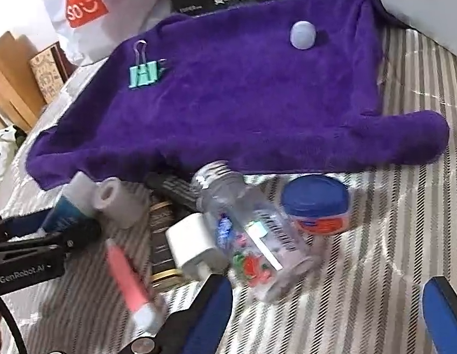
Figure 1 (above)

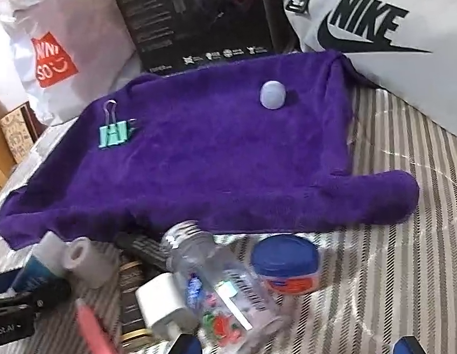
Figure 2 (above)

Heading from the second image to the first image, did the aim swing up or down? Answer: down
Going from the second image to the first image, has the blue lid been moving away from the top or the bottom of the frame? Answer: the bottom
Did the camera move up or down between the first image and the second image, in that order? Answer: up
